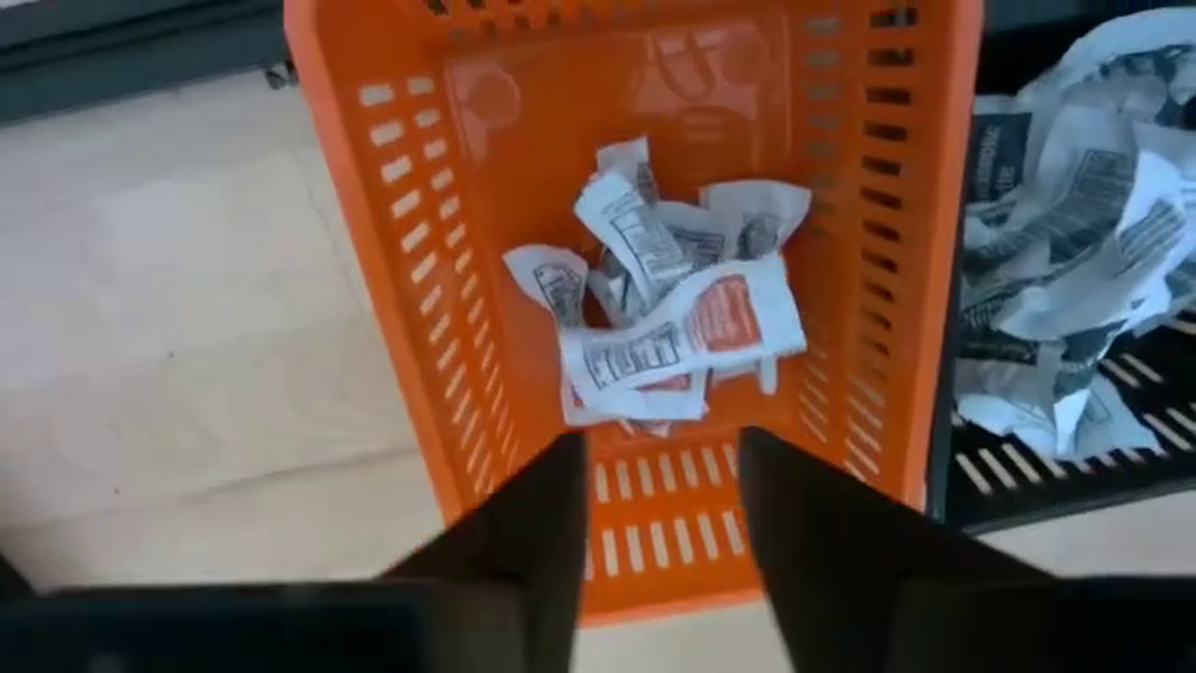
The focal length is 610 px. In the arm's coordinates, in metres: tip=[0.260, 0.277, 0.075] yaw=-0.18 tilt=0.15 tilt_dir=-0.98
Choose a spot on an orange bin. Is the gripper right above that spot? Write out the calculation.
Orange bin: at (542, 178)
Spot straight below the gripper: (624, 337)
Offset right in the image ≈ -0.018 m
Offset up in the image ≈ 0.034 m
Image right, in the arm's axes = (cos(yaw), sin(yaw)) = (cos(-0.18), sin(-0.18)) = (0.984, -0.179)
Image up, in the arm's axes = (-sin(yaw), cos(yaw)) = (0.179, 0.984)
Move = offset right * image right + offset up * image up = -0.018 * (0.984, -0.179) + 0.034 * (0.179, 0.984) = (-0.012, 0.037) m
New position = tip + move = (0.260, 0.277) + (-0.012, 0.037) = (0.248, 0.314) m
Length of the move = sqrt((-0.012)^2 + 0.037^2) = 0.039 m
Lined up (within 0.02 m)? 0.039 >= 0.02, so no
